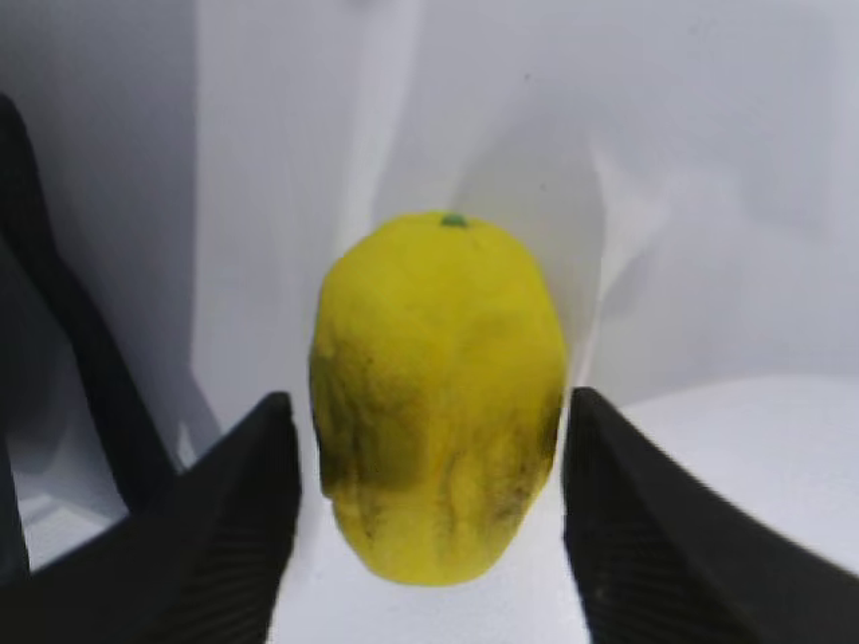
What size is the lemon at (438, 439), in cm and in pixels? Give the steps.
Physical size ≈ 6.6 cm
Edge pixels: (438, 212), (438, 584)
Size in pixels = 584 - 212 = 372 px
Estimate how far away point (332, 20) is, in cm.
13.8
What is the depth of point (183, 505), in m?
0.08
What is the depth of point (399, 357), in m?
0.10
